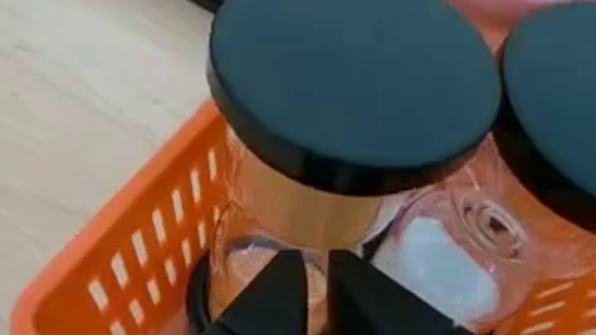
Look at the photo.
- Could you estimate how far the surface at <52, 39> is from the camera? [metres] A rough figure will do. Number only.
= 0.21
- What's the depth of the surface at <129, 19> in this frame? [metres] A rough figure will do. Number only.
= 0.23
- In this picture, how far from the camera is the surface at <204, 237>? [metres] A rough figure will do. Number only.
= 0.16
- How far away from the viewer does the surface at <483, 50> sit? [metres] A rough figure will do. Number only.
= 0.10
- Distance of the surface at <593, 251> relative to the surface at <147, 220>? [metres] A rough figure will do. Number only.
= 0.09
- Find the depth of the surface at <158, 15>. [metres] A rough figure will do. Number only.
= 0.23
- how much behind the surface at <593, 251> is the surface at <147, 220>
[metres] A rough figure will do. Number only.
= 0.03
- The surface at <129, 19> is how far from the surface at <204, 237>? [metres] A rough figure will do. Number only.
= 0.11
